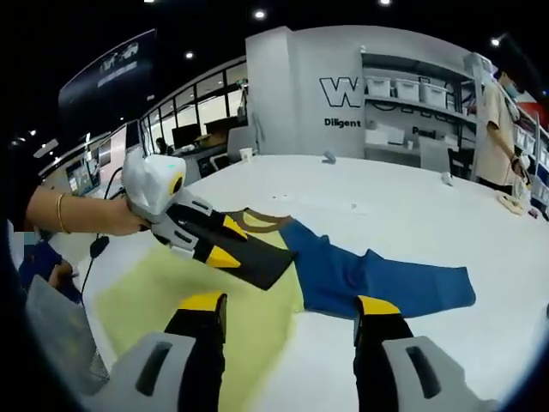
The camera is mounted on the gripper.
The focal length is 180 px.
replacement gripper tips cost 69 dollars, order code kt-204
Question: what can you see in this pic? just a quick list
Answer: a multicolored top, grippers, a table, shelves, people

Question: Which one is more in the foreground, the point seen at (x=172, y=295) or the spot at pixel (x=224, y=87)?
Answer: point seen at (x=172, y=295)

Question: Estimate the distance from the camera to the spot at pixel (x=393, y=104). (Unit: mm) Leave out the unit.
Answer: 1685

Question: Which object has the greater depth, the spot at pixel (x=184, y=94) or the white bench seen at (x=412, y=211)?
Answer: spot at pixel (x=184, y=94)

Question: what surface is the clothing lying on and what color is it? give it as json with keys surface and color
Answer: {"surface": "table", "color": "white"}

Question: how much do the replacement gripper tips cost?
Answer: 69 dollars

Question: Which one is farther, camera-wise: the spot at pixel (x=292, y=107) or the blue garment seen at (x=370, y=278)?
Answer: spot at pixel (x=292, y=107)

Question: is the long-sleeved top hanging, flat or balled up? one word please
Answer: flat

